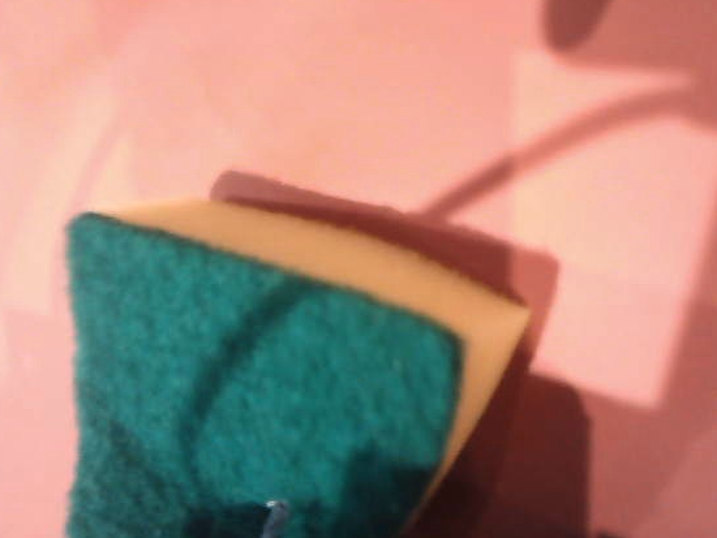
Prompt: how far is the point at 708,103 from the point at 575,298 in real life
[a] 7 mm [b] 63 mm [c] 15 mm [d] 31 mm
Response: [d] 31 mm

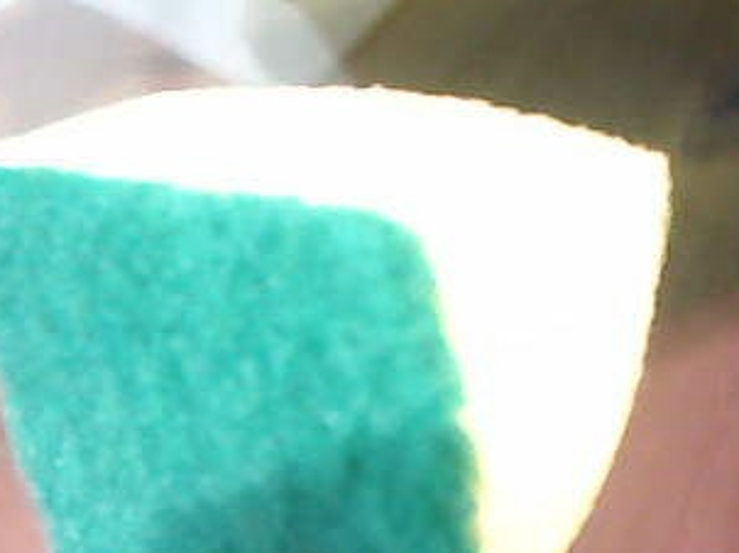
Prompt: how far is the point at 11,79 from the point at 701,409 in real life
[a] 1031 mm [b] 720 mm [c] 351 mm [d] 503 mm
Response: [d] 503 mm

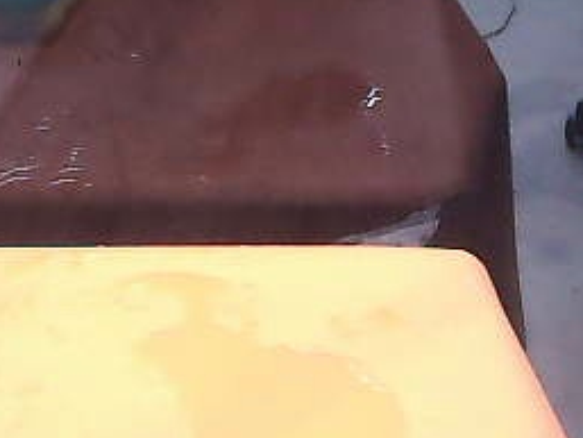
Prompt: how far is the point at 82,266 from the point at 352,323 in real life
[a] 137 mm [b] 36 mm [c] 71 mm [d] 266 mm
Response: [a] 137 mm

